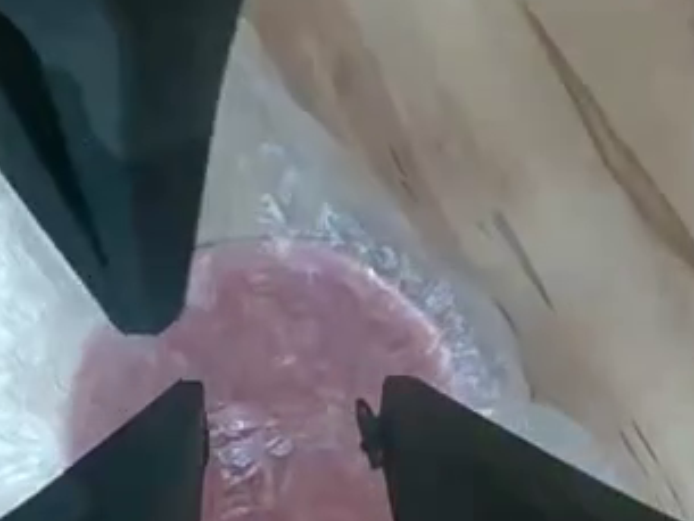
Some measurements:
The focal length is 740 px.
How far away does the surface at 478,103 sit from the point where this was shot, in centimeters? 24.9 centimeters
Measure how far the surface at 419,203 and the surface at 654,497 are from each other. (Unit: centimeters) 11.3 centimeters
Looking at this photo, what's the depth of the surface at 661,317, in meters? 0.241 meters
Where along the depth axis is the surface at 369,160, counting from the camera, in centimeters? 25.1 centimeters
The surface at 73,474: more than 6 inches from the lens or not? No
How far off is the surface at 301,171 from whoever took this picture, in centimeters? 25.1 centimeters
